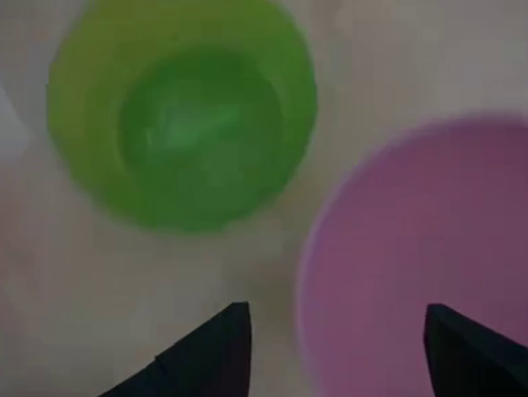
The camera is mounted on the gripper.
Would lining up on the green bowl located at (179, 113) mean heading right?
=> No.
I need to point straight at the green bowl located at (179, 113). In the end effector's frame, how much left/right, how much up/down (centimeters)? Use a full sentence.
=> The sideways and vertical offset from the gripper's axis to the green bowl located at (179, 113) is 7.1 centimeters to the left and 3.8 centimeters up.
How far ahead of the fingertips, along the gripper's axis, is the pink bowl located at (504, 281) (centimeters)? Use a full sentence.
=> Ignoring sideways offset, the pink bowl located at (504, 281) is ahead of the fingertips along the gripper's axis by 9.8 centimeters.
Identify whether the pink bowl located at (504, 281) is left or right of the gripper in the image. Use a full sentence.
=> The pink bowl located at (504, 281) is positioned to the gripper's right.
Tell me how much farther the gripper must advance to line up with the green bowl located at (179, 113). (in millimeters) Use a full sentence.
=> The fingertips would draw even with the green bowl located at (179, 113) after a forward move of 151 millimeters.
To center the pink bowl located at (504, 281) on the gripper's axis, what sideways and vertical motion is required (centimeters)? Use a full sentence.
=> In the gripper's frame, pointing the fingers straight at the pink bowl located at (504, 281) calls for a shift of 9.3 centimeters to the right and 3.6 centimeters down.
